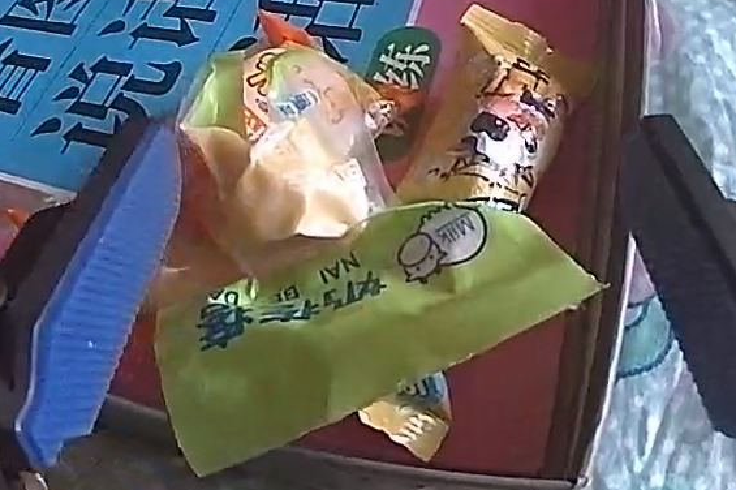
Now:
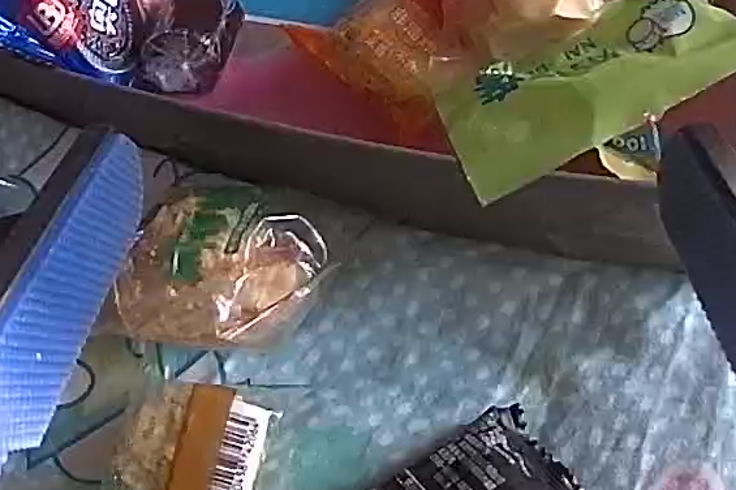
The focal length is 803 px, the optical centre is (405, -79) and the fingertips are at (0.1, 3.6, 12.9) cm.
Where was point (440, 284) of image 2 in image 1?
out of view
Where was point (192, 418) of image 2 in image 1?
out of view
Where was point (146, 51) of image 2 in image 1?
out of view
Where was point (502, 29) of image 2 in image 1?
[240, 241]
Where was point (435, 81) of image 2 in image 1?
[164, 299]
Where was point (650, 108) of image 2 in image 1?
[409, 375]
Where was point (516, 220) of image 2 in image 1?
[269, 468]
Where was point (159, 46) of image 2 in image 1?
out of view
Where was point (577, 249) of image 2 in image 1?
out of view
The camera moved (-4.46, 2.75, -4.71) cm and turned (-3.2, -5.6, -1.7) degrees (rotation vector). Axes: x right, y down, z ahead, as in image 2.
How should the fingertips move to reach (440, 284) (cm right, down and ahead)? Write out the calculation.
In image 1: out of view, so can't triangulate
Depth ≈ 18.9 cm
Right of the camera ≈ 0.9 cm
Down from the camera ≈ 9.2 cm
From the fingertips = (right, down, depth) - fingertips = (0.9, 9.2, 18.9) - (0.1, 3.6, 12.9) = (0.8, 5.6, 6.0) cm
Would closing now pinch that exact spot? no
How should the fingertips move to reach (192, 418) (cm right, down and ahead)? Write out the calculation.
In image 1: out of view, so can't triangulate
Depth ≈ 15.0 cm
Right of the camera ≈ -4.8 cm
Down from the camera ≈ 11.1 cm
From the fingertips = (right, down, depth) - fingertips = (-4.8, 11.1, 15.0) - (0.1, 3.6, 12.9) = (-4.9, 7.5, 2.1) cm
Would closing now pinch that exact spot? no
